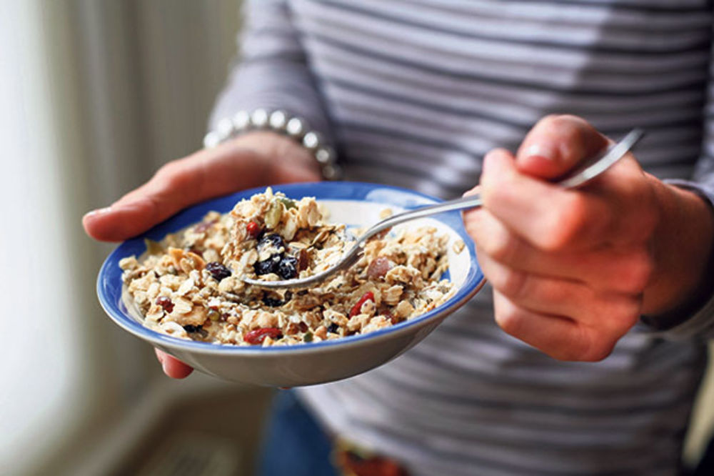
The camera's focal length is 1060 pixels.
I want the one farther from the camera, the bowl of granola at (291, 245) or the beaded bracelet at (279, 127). beaded bracelet
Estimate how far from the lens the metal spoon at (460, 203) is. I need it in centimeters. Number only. 41.1
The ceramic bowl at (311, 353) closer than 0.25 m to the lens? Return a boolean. false
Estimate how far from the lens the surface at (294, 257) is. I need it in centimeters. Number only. 47.3
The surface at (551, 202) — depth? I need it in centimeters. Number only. 38.2
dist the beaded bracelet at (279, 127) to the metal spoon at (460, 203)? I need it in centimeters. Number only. 23.0
